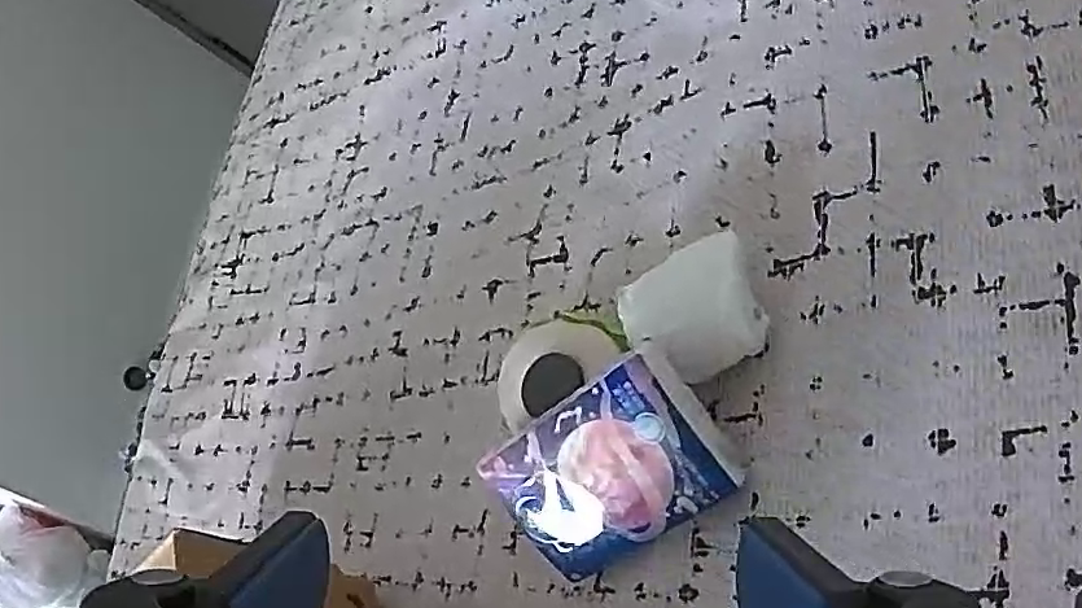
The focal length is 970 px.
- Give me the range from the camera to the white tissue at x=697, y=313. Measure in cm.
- 30 cm from the camera.
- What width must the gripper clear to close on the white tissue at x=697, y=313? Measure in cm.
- Around 4 cm, I'd say.
